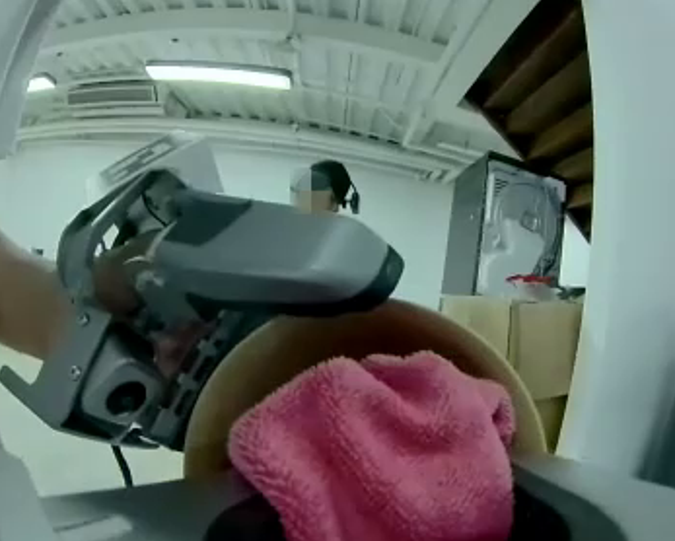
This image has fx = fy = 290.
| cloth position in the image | (x=378, y=487) |
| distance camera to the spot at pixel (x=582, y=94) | 1325 mm. |
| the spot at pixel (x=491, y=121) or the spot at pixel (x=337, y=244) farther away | The spot at pixel (x=491, y=121). |
